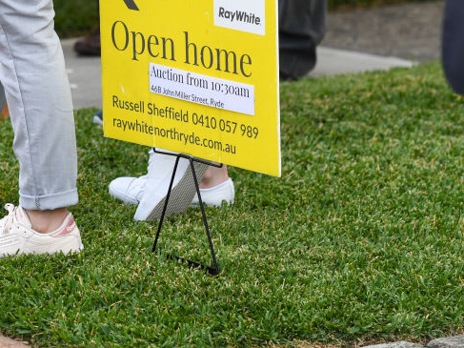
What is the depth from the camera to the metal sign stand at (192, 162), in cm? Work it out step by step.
Edges: (207, 162), (186, 265)
True span parallel to the image plane: about 27.9 cm
Apparent span = sqrt((207 - 186)^2 + (265 - 162)^2) = 105 px
Focal length: about 2640 px
Depth = focal length * true span / apparent span = 2640 * 27.9 / 105 = 701.5 cm
